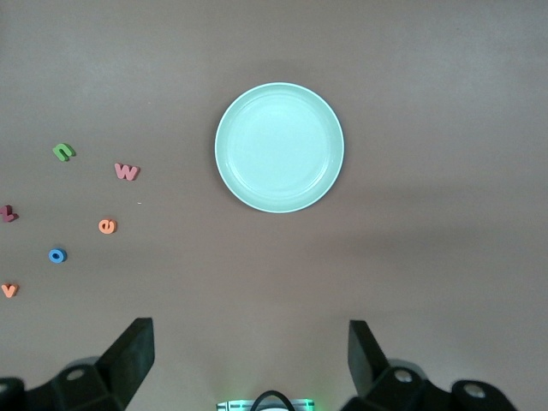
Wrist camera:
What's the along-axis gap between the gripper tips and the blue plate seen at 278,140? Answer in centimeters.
37.7 cm
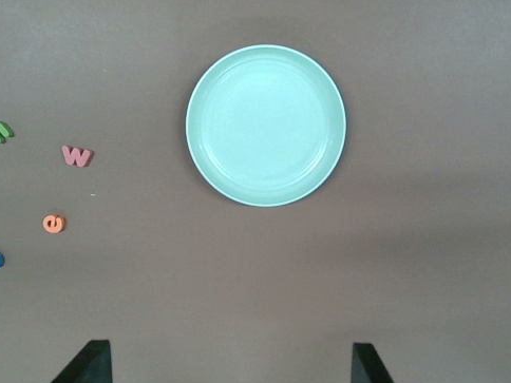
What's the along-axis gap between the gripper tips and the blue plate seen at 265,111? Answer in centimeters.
37.4 cm
